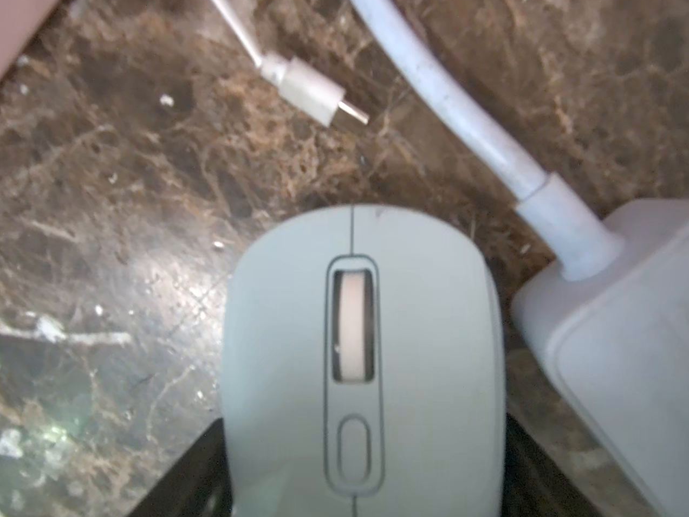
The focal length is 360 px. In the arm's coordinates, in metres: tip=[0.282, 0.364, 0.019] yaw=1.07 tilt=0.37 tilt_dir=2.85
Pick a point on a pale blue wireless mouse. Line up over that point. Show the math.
Pale blue wireless mouse: pixel (361, 355)
Where the gripper would land: (363, 435)
Error right in the picture ≈ 0.001 m
Error up in the picture ≈ 0.031 m
Picture right, in the arm's axes = (cos(yaw), sin(yaw)) = (cos(1.07), sin(1.07)) = (0.480, 0.877)
Picture up, in the arm's axes = (-sin(yaw), cos(yaw)) = (-0.877, 0.480)
Move = error right × picture right + error up × picture up = 0.001 × (0.480, 0.877) + 0.031 × (-0.877, 0.480) = (-0.027, 0.016) m
Target = tip + move = (0.282, 0.364) + (-0.027, 0.016) = (0.255, 0.380) m
Distance to move = √((-0.027)² + 0.016²) = 0.031 m
Lined up to begin with (within 0.02 m)? 0.031 ≥ 0.02, so no
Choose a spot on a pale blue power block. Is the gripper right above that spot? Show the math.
Pale blue power block: pixel (688, 355)
Where the gripper would land: (363, 435)
Error right in the picture ≈ 0.059 m
Error up in the picture ≈ 0.034 m
Picture right, in the arm's axes = (cos(yaw), sin(yaw)) = (cos(1.07), sin(1.07)) = (0.480, 0.877)
Picture up, in the arm's axes = (-sin(yaw), cos(yaw)) = (-0.877, 0.480)
Move = error right × picture right + error up × picture up = 0.059 × (0.480, 0.877) + 0.034 × (-0.877, 0.480) = (-0.001, 0.068) m
Target = tip + move = (0.282, 0.364) + (-0.001, 0.068) = (0.281, 0.432) m
Distance to move = √((-0.001)² + 0.068²) = 0.068 m
Lined up (within 0.02 m)? 0.068 ≥ 0.02, so no
